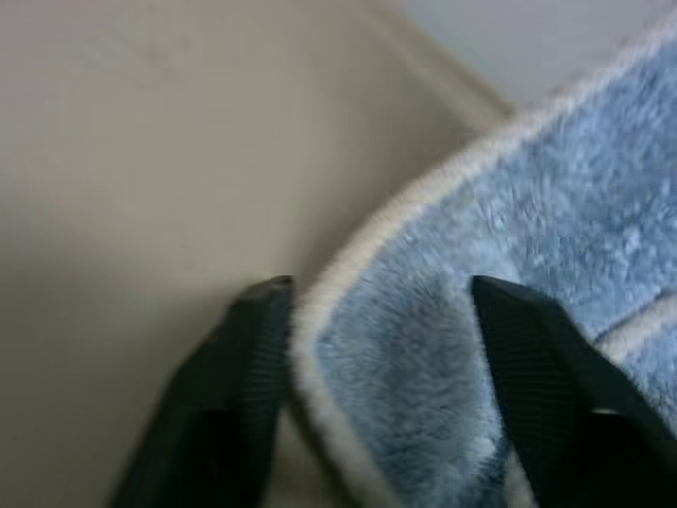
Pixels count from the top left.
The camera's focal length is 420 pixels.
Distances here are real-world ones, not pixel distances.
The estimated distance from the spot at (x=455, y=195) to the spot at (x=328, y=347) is 4.9 centimeters.
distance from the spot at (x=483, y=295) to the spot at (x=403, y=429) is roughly 3.6 centimeters
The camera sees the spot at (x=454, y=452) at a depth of 9.9 centimeters.
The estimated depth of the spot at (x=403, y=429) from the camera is 9.6 centimeters.
